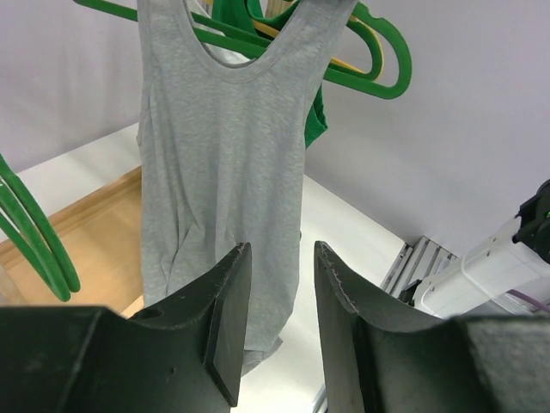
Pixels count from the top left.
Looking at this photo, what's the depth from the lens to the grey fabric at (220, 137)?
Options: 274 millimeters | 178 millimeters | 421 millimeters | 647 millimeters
421 millimeters
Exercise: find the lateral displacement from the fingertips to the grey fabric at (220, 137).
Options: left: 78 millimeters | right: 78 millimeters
left: 78 millimeters
